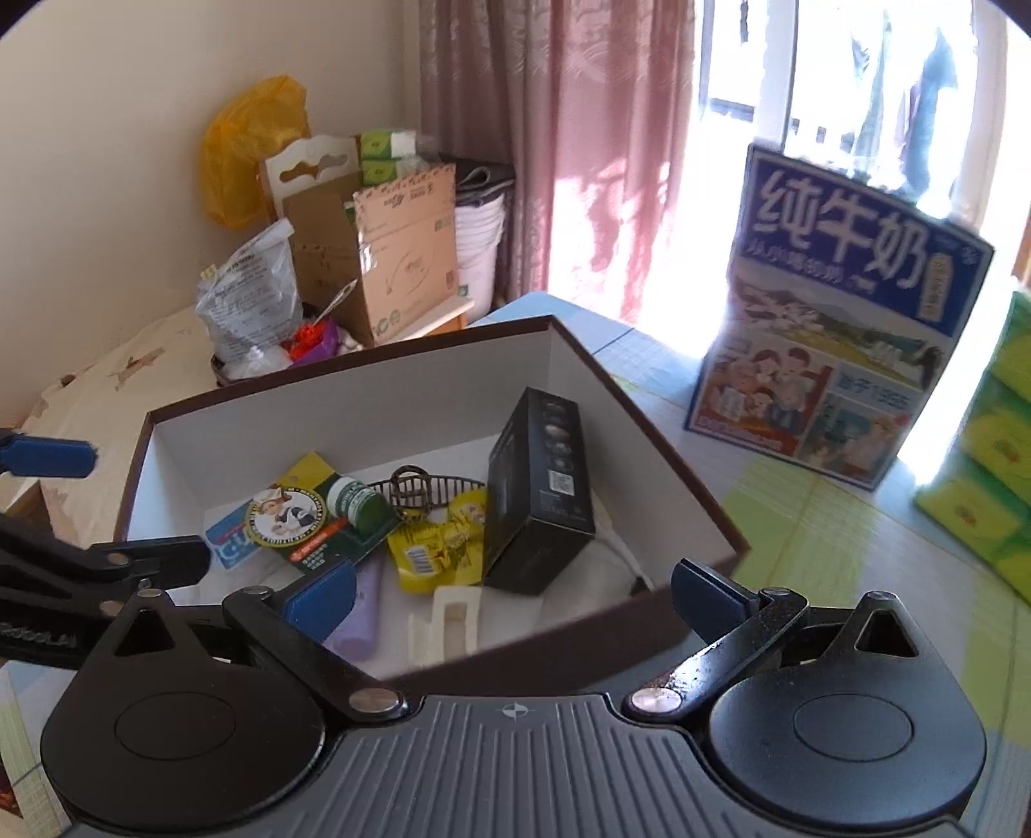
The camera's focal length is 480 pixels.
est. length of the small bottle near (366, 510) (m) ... 0.047
